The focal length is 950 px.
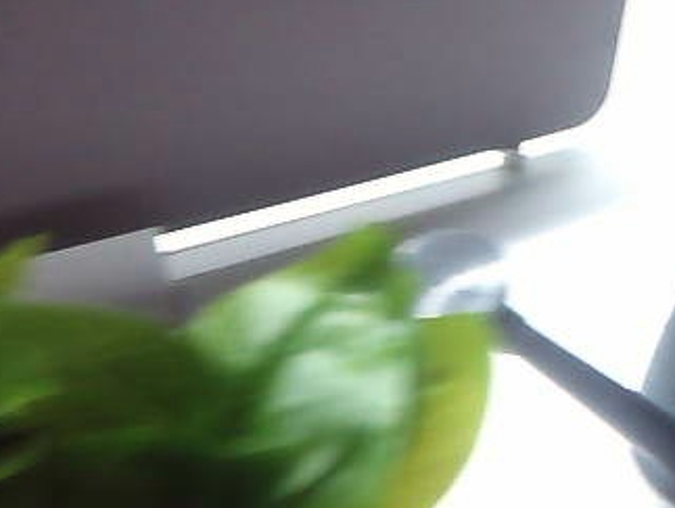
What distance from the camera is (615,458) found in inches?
20.83

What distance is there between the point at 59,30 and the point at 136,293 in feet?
0.58

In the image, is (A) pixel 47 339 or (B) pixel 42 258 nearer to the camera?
(A) pixel 47 339

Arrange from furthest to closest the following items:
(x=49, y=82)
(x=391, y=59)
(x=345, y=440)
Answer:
(x=391, y=59), (x=49, y=82), (x=345, y=440)

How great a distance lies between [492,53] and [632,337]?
25.2cm

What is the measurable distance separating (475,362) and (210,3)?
43.3cm

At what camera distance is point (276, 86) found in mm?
664

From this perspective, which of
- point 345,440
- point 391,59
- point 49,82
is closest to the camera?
point 345,440

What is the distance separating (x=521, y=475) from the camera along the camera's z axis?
52.3 cm

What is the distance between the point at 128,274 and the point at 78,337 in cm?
43.5

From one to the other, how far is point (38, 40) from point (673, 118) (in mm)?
585

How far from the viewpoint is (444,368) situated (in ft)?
0.78

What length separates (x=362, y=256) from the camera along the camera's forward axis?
0.25 meters

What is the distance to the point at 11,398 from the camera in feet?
0.67

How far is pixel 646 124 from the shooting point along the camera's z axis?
886mm

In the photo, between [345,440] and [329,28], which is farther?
[329,28]

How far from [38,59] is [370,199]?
0.28 meters

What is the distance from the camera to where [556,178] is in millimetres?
800

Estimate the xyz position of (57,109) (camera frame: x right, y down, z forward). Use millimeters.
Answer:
(-166, -87, 611)

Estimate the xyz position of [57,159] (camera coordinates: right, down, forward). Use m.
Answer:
(-0.171, -0.058, 0.628)

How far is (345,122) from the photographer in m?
0.70

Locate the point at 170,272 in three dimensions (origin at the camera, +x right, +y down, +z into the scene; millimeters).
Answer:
(-117, 13, 702)

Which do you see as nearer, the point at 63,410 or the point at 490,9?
the point at 63,410
